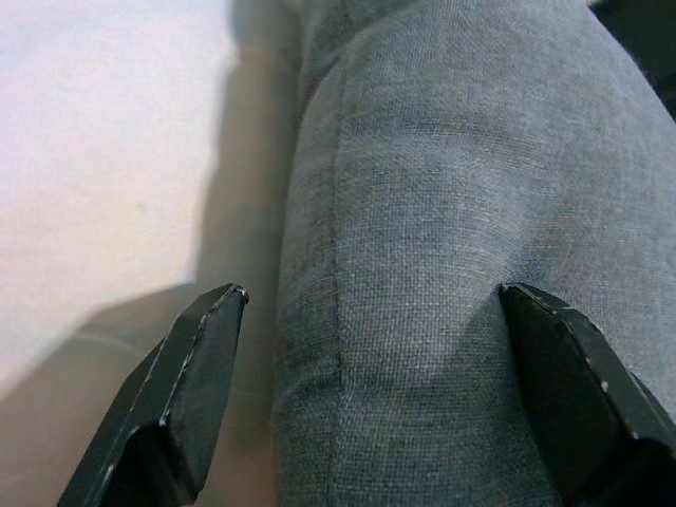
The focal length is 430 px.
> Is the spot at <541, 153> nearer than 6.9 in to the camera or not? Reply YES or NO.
YES
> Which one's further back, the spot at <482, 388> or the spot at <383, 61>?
The spot at <383, 61>
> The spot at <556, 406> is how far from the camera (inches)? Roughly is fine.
3 in
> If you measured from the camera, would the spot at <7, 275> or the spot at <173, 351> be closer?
The spot at <173, 351>
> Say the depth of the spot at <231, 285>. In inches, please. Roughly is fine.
4 in
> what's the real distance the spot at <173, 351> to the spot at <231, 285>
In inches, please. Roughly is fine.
1 in
